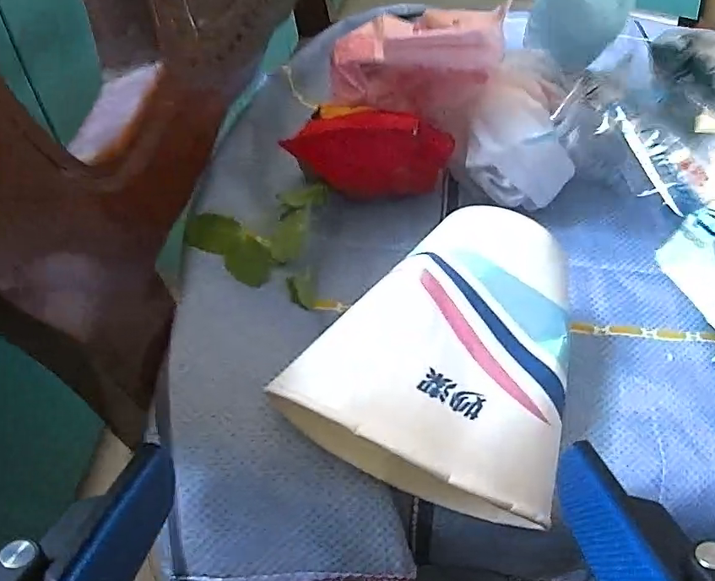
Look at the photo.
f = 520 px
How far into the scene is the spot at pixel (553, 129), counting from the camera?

0.221 metres

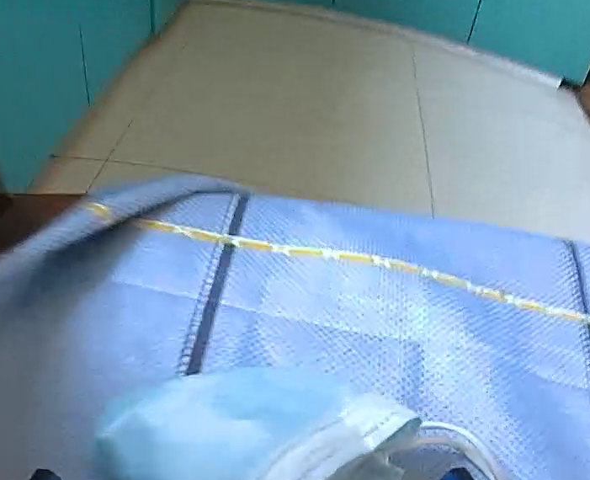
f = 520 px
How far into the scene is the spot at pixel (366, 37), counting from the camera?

1.452 metres

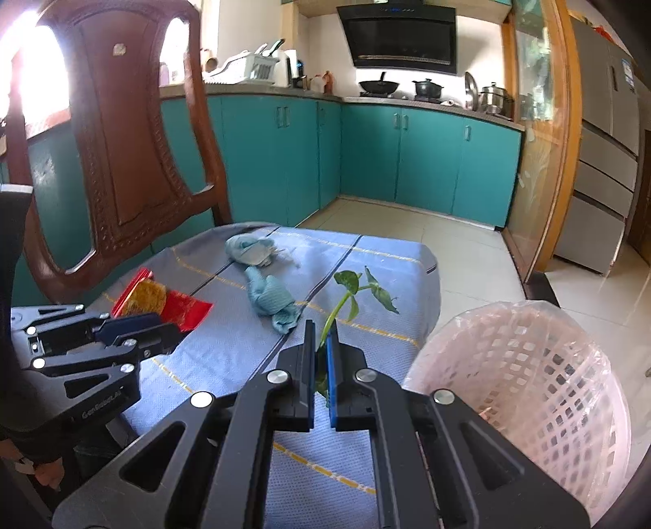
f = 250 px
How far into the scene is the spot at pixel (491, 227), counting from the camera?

1.501 metres

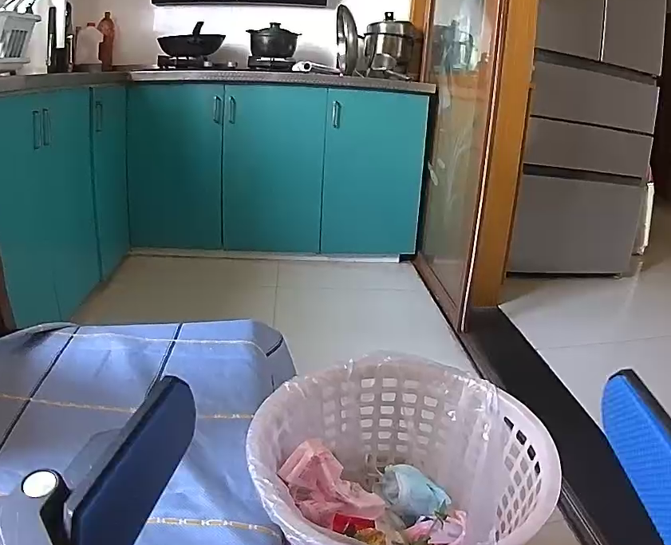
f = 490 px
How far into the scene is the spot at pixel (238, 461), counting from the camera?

0.445 metres

